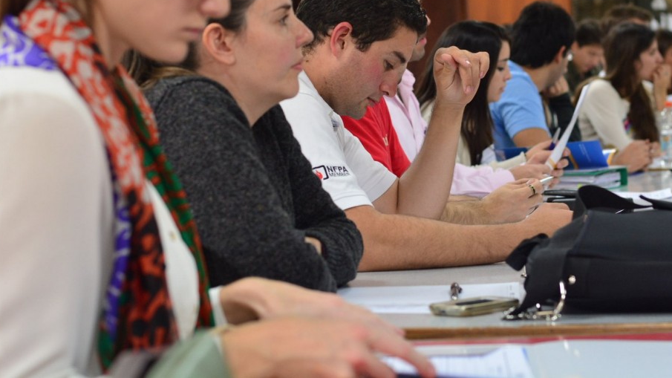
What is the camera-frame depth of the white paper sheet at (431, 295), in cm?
163.7
